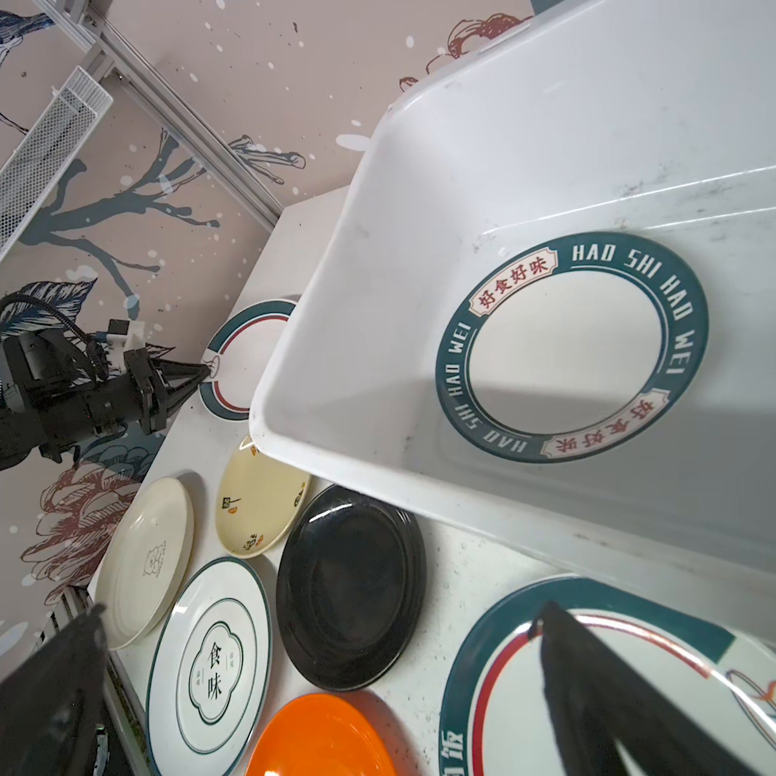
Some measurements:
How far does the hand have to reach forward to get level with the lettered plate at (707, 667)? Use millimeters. 61 mm
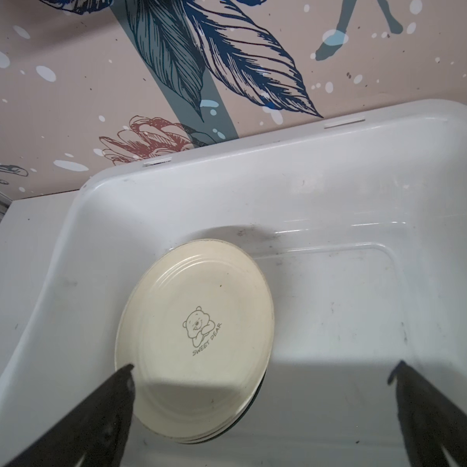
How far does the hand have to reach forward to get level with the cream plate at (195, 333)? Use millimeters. 162 mm
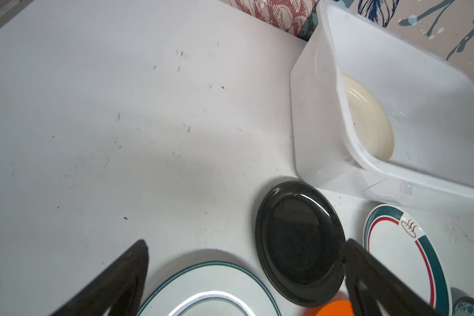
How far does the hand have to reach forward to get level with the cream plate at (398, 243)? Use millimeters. 170 mm
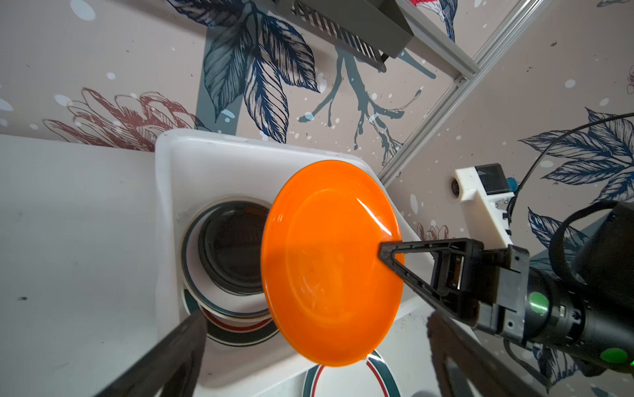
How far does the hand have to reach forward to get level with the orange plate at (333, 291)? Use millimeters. 79 mm
